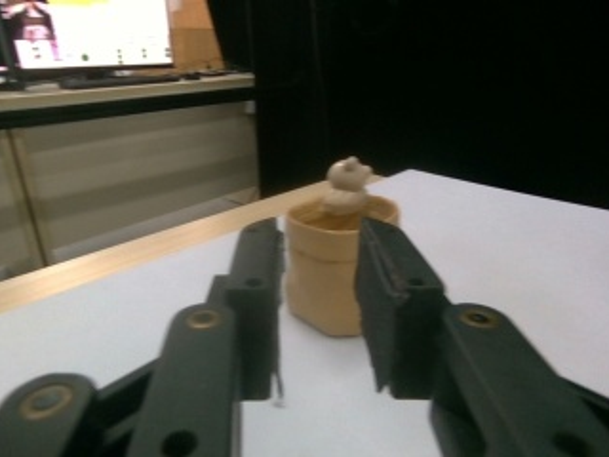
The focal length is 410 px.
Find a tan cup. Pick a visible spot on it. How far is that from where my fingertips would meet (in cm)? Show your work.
Where the fingertips would meet: at (313, 255), depth: about 11.4 cm
Tan cup: at (320, 233), depth: about 24.2 cm
Ahead = object depth - fingertip depth = 24.2 - 11.4 = 12.8 cm
Right of the fingertips: about 1.5 cm
Down from the fingertips: about -0.5 cm
Distance = sqrt(ahead^2 + right^2 + down^2) = sqrt(12.8^2 + 1.5^2 + (-0.5)^2) = 12.9 cm
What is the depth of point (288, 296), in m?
0.291
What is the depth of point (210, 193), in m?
1.725
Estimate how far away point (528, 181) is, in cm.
81.9
